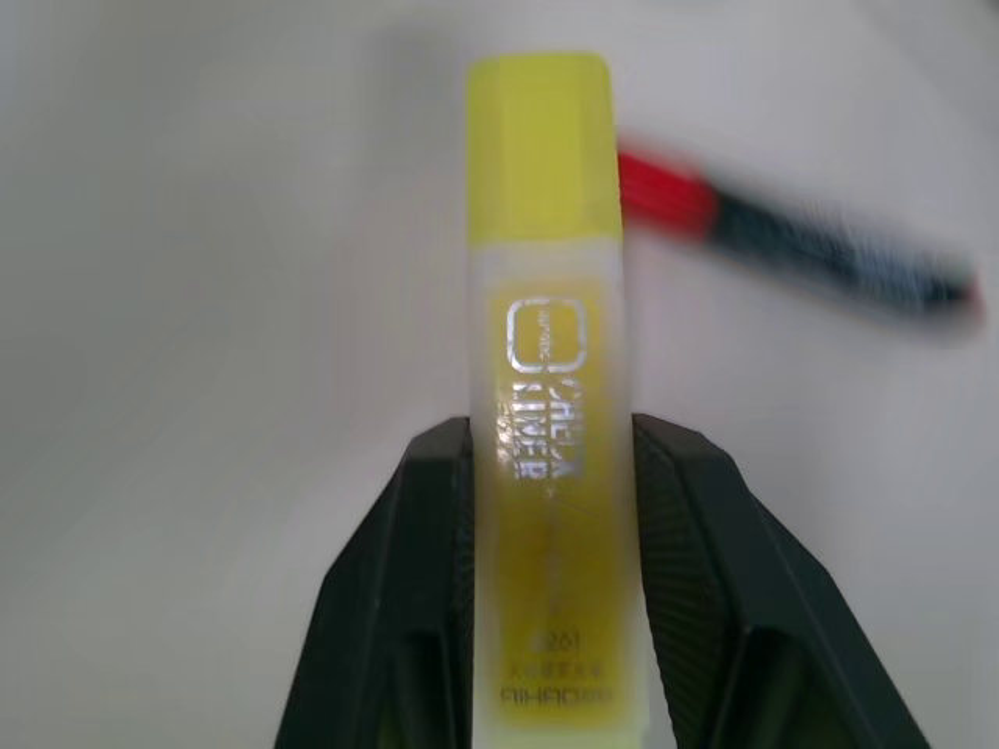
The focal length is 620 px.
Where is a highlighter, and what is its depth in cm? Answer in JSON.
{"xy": [542, 390], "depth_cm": 8.8}
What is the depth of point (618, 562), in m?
0.09
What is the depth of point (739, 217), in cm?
15.7
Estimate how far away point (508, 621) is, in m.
0.09
